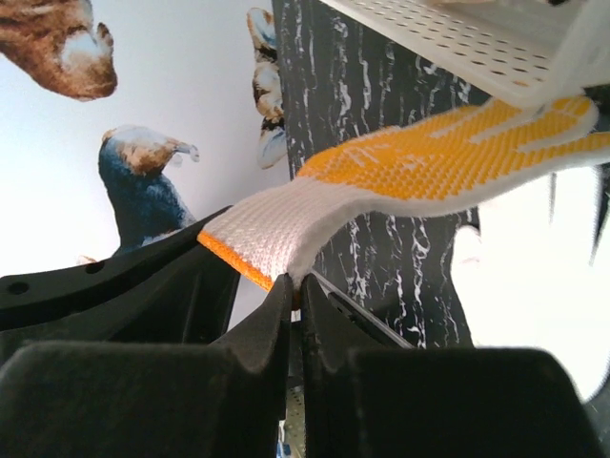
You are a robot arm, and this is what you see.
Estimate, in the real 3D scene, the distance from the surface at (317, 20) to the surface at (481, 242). It comes to 37.3 cm.
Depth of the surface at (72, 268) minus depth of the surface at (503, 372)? That's about 15.5 cm.
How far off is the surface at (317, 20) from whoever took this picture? Around 49.8 cm.
